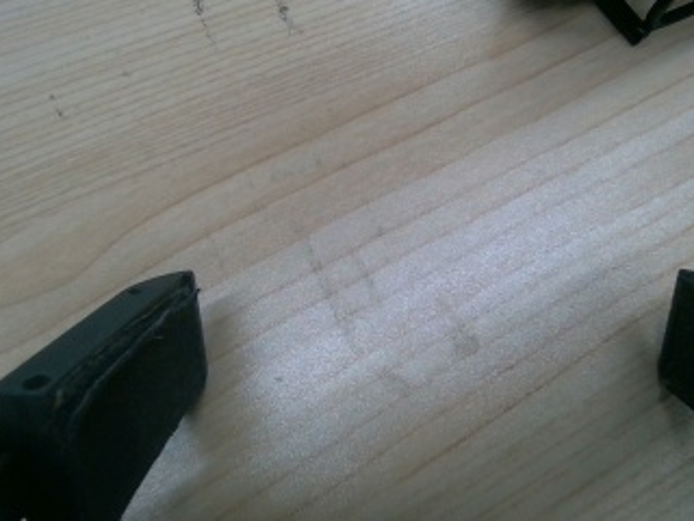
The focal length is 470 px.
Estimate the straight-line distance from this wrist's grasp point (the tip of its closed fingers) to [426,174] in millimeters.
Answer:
28

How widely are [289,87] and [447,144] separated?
4.4 cm

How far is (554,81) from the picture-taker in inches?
4.68

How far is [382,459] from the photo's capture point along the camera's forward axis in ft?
0.305

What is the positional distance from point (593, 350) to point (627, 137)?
5.5 cm

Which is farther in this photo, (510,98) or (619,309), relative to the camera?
(510,98)

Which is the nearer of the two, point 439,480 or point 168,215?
point 439,480

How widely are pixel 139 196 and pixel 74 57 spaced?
0.049 meters

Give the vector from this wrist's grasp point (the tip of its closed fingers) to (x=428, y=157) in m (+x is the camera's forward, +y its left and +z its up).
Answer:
(0.002, -0.002, 0.033)

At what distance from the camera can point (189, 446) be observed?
0.319 feet

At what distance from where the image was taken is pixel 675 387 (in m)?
0.088

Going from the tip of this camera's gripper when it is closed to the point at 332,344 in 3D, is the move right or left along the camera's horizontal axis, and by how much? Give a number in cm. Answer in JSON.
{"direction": "left", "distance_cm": 2.1}

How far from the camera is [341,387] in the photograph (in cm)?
9.8

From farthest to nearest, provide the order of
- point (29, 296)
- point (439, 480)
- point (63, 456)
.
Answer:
point (29, 296) → point (439, 480) → point (63, 456)

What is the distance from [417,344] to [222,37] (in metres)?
0.098

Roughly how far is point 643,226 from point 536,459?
0.190ft

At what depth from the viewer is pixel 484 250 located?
0.105 m

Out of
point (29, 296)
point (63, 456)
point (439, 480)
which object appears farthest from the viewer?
point (29, 296)

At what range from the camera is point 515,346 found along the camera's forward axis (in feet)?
0.320

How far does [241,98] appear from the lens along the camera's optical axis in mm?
125

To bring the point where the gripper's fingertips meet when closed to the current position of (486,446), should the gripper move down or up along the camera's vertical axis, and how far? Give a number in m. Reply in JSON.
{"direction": "down", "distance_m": 0.029}

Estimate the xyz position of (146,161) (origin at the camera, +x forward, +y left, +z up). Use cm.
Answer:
(12.1, 4.9, 2.5)

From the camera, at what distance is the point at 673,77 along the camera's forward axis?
116 millimetres

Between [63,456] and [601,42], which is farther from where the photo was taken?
[601,42]

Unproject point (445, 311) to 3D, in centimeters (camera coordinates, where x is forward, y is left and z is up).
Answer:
(10.1, -2.2, -1.1)

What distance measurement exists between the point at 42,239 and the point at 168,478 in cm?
6.3

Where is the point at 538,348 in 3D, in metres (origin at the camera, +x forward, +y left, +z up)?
(0.097, -0.041, -0.019)
